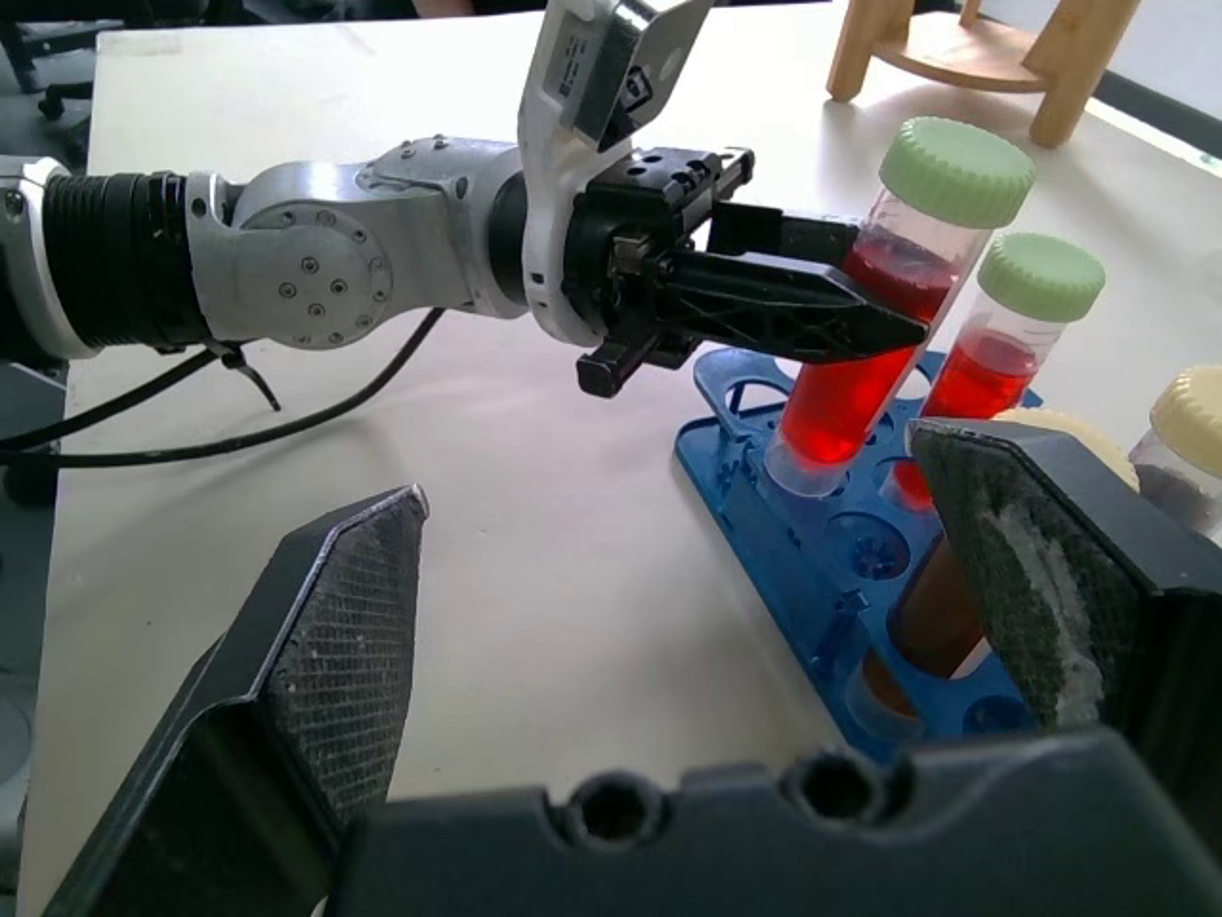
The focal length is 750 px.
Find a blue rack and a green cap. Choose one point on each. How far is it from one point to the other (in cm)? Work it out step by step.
Blue rack: pixel (829, 562), depth ≈ 24.1 cm
Green cap: pixel (951, 170), depth ≈ 17.9 cm
Offset across the image ≈ 10.3 cm
Depth offset = 24.1 - 17.9 = 6.2 cm
Distance = sqrt(offset across the image^2 + depth offset^2) = sqrt(10.3^2 + 6.2^2) = 12.0 cm
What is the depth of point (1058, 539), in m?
0.07
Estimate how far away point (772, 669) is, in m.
0.26
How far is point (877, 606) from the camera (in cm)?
22.8
